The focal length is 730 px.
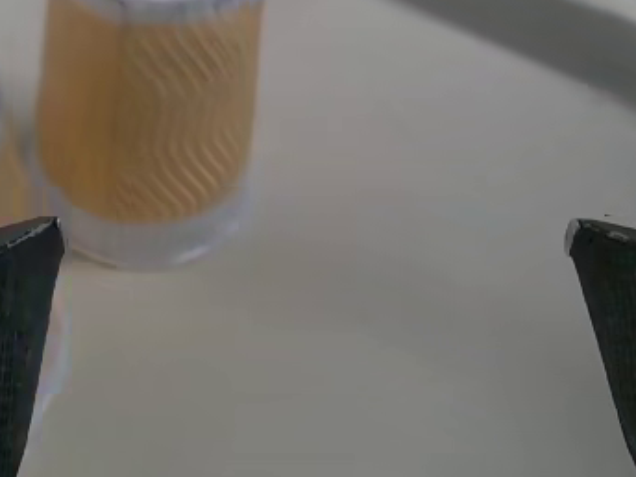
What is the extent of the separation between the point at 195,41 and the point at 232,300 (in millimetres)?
75

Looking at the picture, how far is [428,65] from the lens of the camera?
0.300 metres

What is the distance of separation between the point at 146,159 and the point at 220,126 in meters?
0.022

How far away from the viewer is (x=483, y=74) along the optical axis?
0.306m

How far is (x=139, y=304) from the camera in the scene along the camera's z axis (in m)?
0.200

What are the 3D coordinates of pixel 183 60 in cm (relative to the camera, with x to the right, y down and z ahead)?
(-3.2, -4.3, 17.1)

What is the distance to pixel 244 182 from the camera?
224 mm

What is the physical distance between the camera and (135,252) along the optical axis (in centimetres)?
20.3

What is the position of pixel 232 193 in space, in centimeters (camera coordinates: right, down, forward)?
(-2.5, -1.4, 21.5)

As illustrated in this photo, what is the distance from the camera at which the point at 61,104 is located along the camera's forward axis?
176mm

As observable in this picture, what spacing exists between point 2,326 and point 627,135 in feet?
0.915

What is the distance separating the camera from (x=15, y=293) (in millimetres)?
81

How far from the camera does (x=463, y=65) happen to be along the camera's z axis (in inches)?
12.06

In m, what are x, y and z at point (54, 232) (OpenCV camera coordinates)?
(-0.035, -0.001, 0.096)

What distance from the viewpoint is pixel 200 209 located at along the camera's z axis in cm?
20.6
